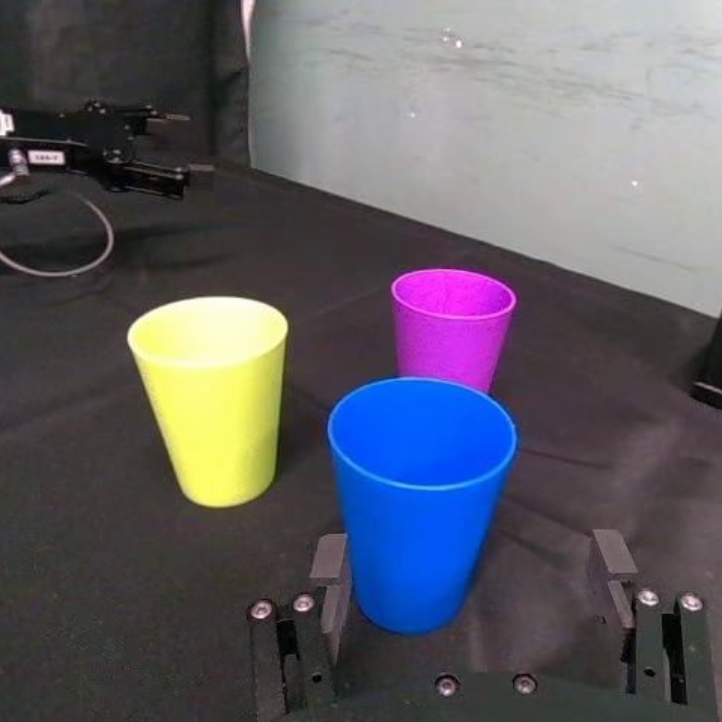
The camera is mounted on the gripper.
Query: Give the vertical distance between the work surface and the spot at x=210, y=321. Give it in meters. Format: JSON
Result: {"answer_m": 0.072}
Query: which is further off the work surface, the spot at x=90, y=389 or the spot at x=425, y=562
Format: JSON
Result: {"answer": "spot at x=425, y=562"}
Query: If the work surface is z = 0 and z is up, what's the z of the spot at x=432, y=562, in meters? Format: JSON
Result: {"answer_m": 0.047}
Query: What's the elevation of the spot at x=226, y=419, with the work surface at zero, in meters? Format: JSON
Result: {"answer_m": 0.055}
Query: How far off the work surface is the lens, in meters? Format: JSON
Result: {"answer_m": 0.199}
